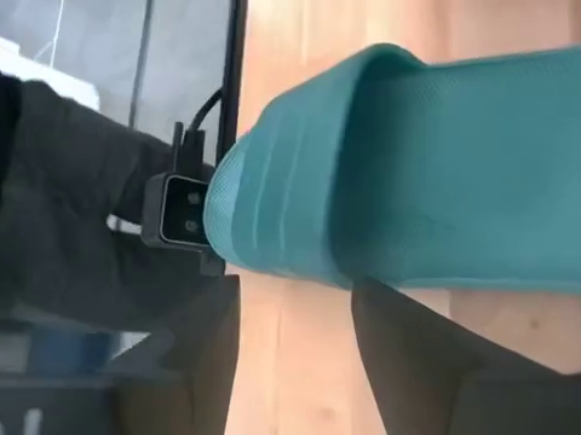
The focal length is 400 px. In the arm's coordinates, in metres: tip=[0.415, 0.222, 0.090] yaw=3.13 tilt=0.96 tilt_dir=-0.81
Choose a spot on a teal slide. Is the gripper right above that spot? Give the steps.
Teal slide: at (416, 174)
Going straight down, the gripper lands at: (438, 302)
Offset right in the image ≈ 0.006 m, ignoring height (the point only appears left of the landing spot because of the viewpoint)
Offset up in the image ≈ 0.051 m
Image right, in the arm's axes = (cos(yaw), sin(yaw)) = (cos(3.13), sin(3.13)) = (-1.000, 0.012)
Image up, in the arm's axes = (-sin(yaw), cos(yaw)) = (-0.012, -1.000)
Move = offset right * image right + offset up * image up = 0.006 * (-1.000, 0.012) + 0.051 * (-0.012, -1.000) = (-0.007, -0.051) m
New position = tip + move = (0.415, 0.222) + (-0.007, -0.051) = (0.408, 0.171) m
Length of the move = sqrt((-0.007)^2 + (-0.051)^2) = 0.051 m
Lined up (within 0.02 m)? 0.051 >= 0.02, so no
